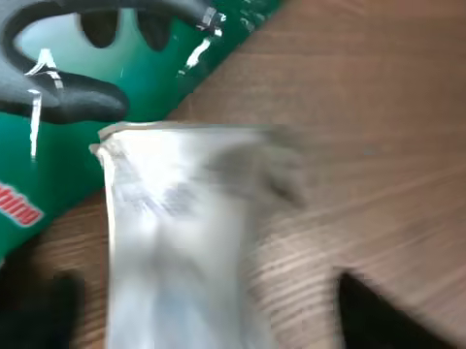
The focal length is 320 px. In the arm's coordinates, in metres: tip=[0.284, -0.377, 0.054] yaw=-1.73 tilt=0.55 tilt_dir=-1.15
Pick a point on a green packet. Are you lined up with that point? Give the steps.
Green packet: at (26, 72)
Spot straight below the gripper: (148, 226)
Error right in the image ≈ -0.045 m
Error up in the image ≈ 0.065 m
Image right, in the arm's axes = (cos(yaw), sin(yaw)) = (cos(-1.73), sin(-1.73)) = (-0.159, -0.987)
Image up, in the arm's axes = (-sin(yaw), cos(yaw)) = (0.987, -0.159)
Move = error right × image right + error up × image up = -0.045 × (-0.159, -0.987) + 0.065 × (0.987, -0.159) = (0.071, 0.034) m
Goal = tip + move = (0.284, -0.377) + (0.071, 0.034) = (0.355, -0.343) m
Length of the move = √(0.071² + 0.034²) = 0.079 m
Lined up (within 0.02 m)? 0.079 ≥ 0.02, so no
